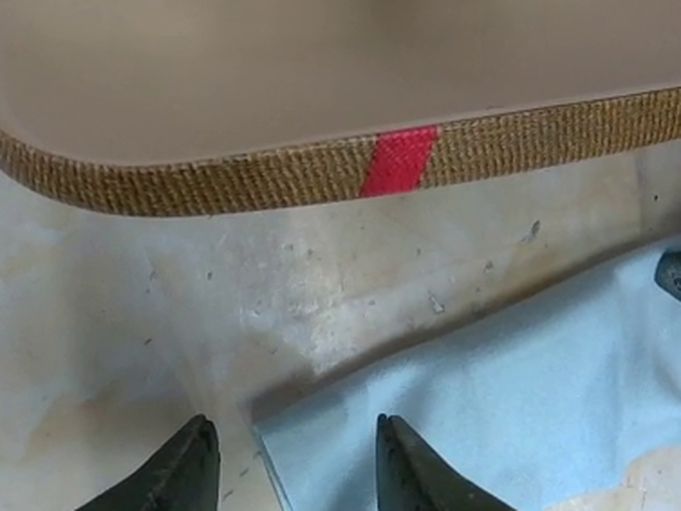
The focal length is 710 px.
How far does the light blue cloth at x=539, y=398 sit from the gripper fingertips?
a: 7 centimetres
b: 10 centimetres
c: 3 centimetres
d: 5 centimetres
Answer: a
